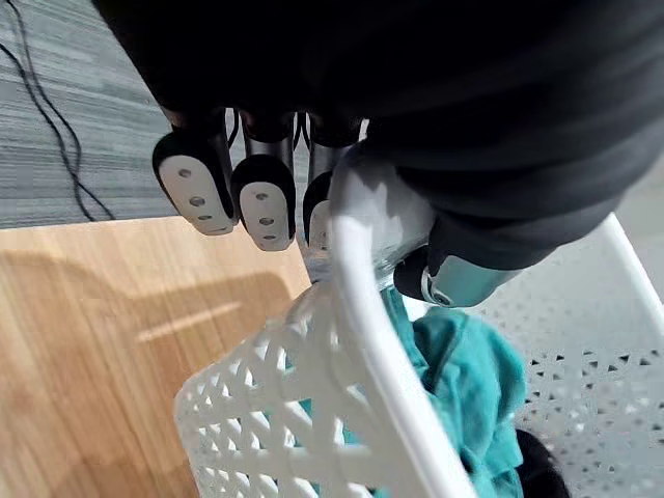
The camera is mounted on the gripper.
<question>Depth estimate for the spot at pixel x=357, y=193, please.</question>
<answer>0.063 metres</answer>
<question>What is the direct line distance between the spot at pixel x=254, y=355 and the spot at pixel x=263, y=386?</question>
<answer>0.010 metres</answer>
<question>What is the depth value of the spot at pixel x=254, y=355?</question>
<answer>0.103 metres</answer>
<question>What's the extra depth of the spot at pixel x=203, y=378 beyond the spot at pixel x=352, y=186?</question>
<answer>0.079 metres</answer>
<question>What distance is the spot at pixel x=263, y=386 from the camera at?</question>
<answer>0.099 metres</answer>
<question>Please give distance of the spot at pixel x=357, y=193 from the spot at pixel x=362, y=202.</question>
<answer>0.002 metres</answer>
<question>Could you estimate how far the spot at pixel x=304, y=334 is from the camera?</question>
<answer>0.077 metres</answer>
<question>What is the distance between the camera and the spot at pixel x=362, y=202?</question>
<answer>0.063 metres</answer>
